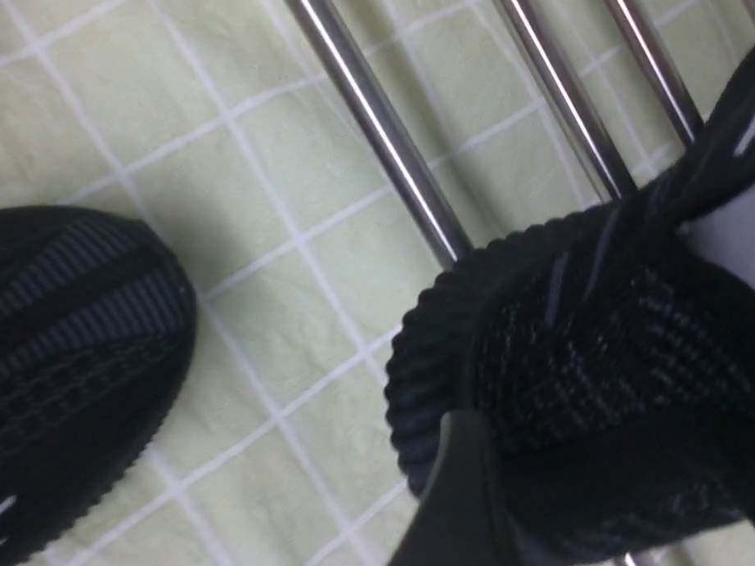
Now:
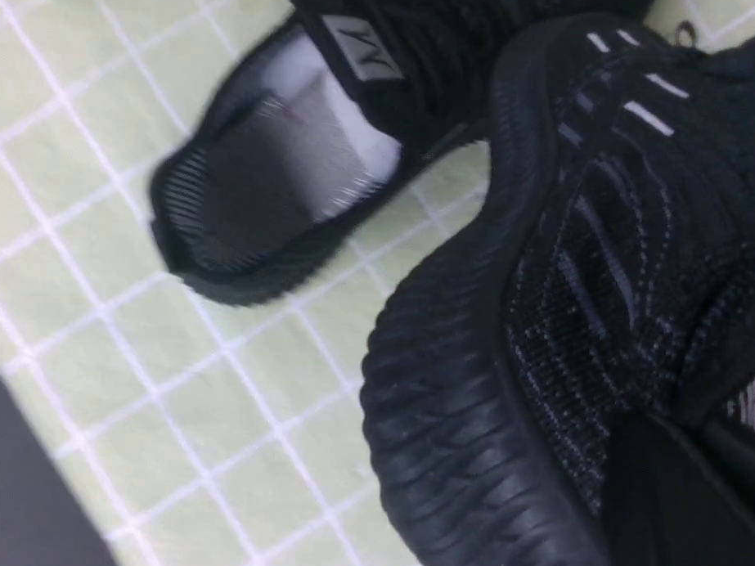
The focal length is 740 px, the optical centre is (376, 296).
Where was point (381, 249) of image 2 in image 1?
out of view
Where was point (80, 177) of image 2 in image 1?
out of view
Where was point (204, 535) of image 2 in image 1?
out of view
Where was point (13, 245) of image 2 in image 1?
out of view
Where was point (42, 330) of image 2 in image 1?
out of view
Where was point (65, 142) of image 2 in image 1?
out of view
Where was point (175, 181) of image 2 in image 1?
out of view
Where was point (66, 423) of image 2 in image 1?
out of view
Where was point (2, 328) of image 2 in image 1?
out of view
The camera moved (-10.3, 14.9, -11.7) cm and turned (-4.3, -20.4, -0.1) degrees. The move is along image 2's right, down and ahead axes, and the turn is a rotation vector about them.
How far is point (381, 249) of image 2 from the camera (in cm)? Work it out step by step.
In image 1: out of view, so can't triangulate
Depth by eye ≈ 36.6 cm
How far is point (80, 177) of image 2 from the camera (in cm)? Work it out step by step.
In image 1: out of view, so can't triangulate
Depth by eye ≈ 36.3 cm
